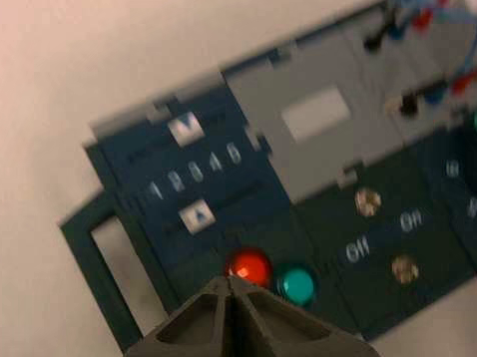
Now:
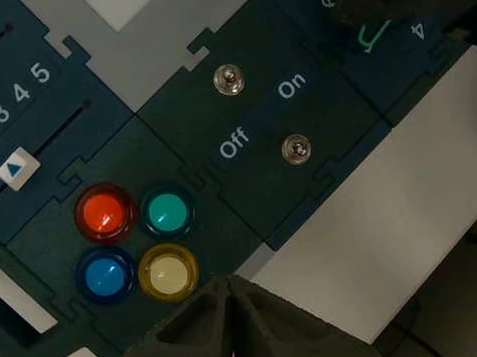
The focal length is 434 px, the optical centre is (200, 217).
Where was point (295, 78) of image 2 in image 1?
[415, 216]
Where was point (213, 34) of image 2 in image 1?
[363, 166]
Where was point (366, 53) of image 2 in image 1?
[471, 217]
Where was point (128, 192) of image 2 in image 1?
[270, 261]
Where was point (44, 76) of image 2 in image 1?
[237, 158]
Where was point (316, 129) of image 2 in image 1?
[421, 258]
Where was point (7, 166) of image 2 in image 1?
[195, 213]
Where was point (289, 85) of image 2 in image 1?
[409, 220]
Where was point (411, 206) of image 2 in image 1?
[463, 346]
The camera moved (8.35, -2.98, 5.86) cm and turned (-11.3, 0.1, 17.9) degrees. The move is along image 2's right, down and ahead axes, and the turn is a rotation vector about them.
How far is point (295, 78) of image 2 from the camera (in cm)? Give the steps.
Match in image 1: (415, 216)
Lens distortion: small
With the camera's turn undone = (415, 216) rotated by (11.3, -0.1, -17.9) degrees = (397, 62)
Disparity in x = 397 - 295 = 102 px
Pixels from centre = 397 - 200 = 197 px
Depth = (focal length * move right - pixels from centre * move ahead) / disparity = (434 * 8.35 - 197 * 5.86) / 102 = (3623.9 - 1154.42) / 102 = 2469.48 / 102 = 24.2 cm
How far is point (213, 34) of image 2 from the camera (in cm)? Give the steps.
Match in image 1: (363, 166)
Lens distortion: small
With the camera's turn undone = (363, 166) rotated by (11.3, -0.1, -17.9) degrees = (333, 26)
Disparity in x = 333 - 213 = 120 px
Pixels from centre = 333 - 200 = 133 px
Depth = (focal length * move right - pixels from centre * move ahead) / disparity = (434 * 8.35 - 133 * 5.86) / 120 = (3623.9 - 779.38) / 120 = 2844.52 / 120 = 23.7 cm
